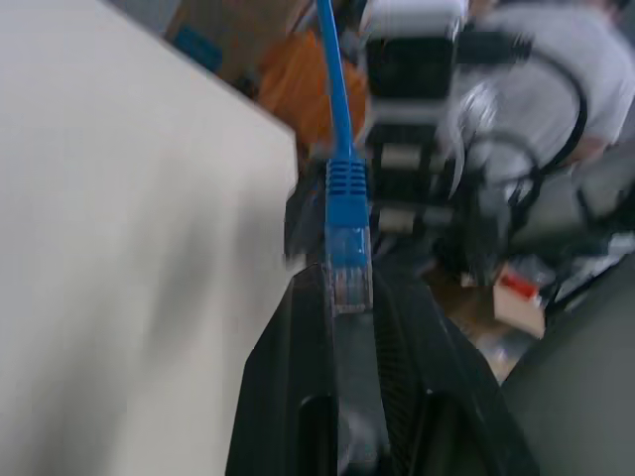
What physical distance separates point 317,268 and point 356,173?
0.031 meters

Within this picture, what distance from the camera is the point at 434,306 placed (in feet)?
0.244

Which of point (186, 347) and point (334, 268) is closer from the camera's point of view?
point (334, 268)

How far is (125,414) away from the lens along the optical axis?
19.7 centimetres

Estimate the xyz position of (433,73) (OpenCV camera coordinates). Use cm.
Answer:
(5.4, -7.8, 18.2)

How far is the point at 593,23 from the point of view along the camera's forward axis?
916 mm

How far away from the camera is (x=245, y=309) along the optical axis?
0.989 feet

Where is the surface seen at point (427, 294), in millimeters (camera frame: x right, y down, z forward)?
(22, 11, 79)

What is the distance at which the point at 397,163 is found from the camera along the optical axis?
21.2cm

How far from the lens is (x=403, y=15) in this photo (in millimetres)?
168

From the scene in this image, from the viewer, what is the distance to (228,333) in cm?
27.5

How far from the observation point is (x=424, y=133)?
0.203 m

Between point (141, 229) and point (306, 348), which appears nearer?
point (306, 348)

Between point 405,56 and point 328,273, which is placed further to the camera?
point 405,56

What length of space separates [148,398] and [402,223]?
169 millimetres

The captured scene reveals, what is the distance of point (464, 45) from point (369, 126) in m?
0.059

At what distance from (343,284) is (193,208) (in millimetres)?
270

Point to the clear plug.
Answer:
(349, 270)
